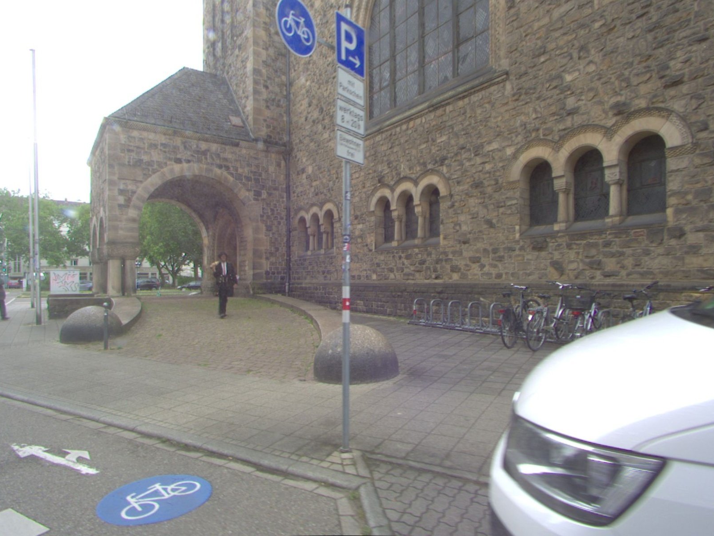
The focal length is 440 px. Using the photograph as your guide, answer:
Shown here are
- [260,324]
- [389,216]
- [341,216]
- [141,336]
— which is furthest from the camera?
[341,216]

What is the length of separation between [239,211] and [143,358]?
38.4ft

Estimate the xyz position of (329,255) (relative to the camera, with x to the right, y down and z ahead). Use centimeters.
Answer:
(-108, -45, 1673)

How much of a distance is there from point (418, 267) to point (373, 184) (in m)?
3.41

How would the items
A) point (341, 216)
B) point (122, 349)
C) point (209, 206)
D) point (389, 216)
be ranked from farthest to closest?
point (209, 206) → point (341, 216) → point (389, 216) → point (122, 349)

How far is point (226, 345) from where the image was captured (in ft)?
29.6

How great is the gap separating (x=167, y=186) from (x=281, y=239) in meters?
5.75

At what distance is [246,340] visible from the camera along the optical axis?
30.8 feet

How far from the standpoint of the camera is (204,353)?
8.31 m

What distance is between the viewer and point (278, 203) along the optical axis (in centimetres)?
1903

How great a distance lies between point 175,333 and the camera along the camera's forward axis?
408 inches

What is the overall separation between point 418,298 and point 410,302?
13.8 inches

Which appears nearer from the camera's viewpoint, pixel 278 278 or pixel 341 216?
pixel 341 216

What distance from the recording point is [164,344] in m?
9.20

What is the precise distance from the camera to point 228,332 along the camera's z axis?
1038 cm

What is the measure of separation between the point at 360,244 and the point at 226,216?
29.9 ft

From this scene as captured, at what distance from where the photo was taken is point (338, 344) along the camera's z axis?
245 inches

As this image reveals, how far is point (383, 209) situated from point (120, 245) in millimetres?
9393

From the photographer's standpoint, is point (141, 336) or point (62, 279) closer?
point (141, 336)

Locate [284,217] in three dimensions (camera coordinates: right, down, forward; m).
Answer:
(-3.21, -2.14, 19.15)

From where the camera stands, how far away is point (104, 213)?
54.1 feet

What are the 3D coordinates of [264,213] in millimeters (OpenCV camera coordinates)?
(-3934, -2217, 18615)

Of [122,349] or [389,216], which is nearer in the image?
[122,349]
